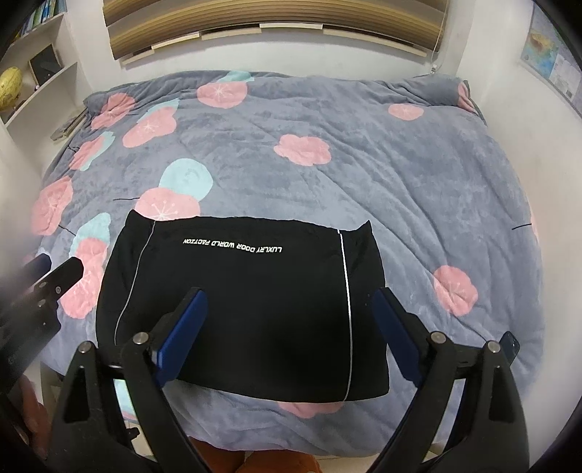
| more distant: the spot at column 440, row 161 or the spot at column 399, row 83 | the spot at column 399, row 83 |
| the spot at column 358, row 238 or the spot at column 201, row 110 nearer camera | the spot at column 358, row 238 |
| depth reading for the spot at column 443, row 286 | 0.38 meters |
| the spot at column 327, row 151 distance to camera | 0.59 meters |
